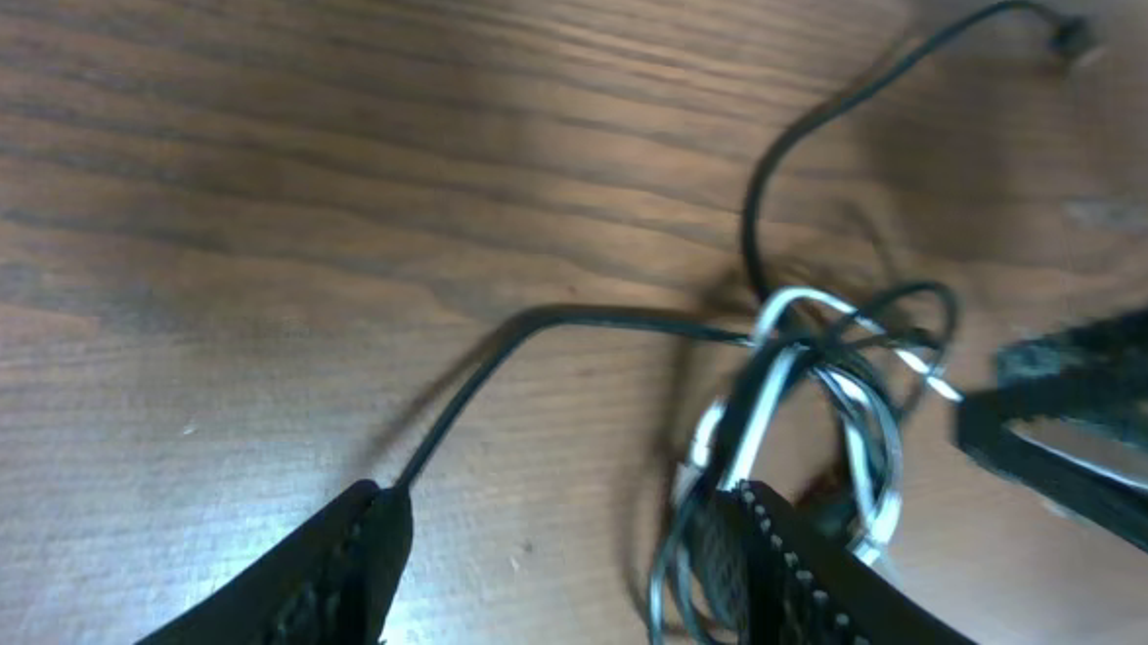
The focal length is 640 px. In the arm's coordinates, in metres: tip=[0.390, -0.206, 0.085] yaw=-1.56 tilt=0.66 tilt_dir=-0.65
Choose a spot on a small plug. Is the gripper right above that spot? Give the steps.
Small plug: at (1078, 47)
Spot straight below the gripper: (416, 426)
Gap right in the image ≈ 0.325 m
Gap up in the image ≈ 0.172 m
Image right, in the arm's axes = (cos(yaw), sin(yaw)) = (cos(-1.56), sin(-1.56)) = (0.011, -1.000)
Image up, in the arm's axes = (-sin(yaw), cos(yaw)) = (1.000, 0.011)
Move = gap right × image right + gap up × image up = 0.325 × (0.011, -1.000) + 0.172 × (1.000, 0.011) = (0.176, -0.323) m
Goal = tip + move = (0.390, -0.206) + (0.176, -0.323) = (0.566, -0.529) m
Distance to move = √(0.176² + (-0.323)²) = 0.368 m
Lined up (within 0.02 m)? 0.368 ≥ 0.02, so no
